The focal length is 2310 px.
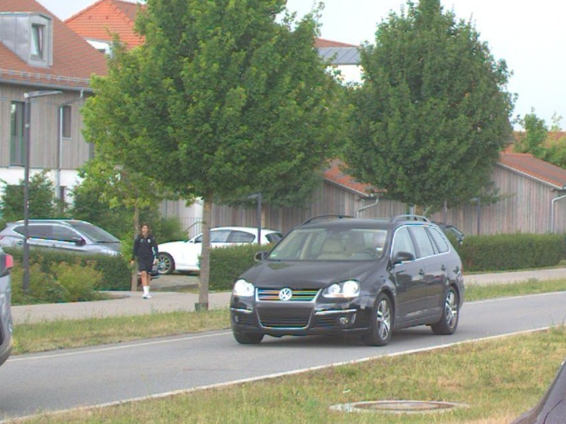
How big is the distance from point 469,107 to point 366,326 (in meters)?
25.9

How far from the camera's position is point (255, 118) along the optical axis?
39095 mm

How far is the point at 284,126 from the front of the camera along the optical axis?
39.4 metres

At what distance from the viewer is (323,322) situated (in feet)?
84.0

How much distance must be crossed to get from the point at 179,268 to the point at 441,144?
32.7 feet

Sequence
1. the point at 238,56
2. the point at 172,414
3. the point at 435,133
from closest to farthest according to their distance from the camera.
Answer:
1. the point at 172,414
2. the point at 238,56
3. the point at 435,133

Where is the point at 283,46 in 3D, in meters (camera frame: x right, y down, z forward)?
(0.01, -2.82, 39.47)

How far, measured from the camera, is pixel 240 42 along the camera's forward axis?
39.5 m

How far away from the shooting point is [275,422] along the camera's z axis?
594 inches

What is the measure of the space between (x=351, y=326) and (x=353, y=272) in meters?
0.67

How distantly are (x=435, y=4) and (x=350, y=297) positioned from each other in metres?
27.5

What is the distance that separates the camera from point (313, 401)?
17.5 meters

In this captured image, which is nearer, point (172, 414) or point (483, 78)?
point (172, 414)

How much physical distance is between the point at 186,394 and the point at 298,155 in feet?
70.4

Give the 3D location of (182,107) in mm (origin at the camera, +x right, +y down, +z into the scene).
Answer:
(-1713, -1775, 39507)

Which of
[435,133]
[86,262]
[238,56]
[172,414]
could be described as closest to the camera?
[172,414]

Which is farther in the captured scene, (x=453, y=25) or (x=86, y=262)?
(x=86, y=262)

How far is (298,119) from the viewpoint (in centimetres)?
3978

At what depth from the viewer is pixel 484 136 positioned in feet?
166

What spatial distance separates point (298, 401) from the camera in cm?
1747

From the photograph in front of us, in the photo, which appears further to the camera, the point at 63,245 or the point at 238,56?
the point at 63,245

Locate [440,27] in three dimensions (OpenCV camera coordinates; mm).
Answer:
(3549, -4134, 52010)

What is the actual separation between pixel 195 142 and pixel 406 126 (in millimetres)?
11444
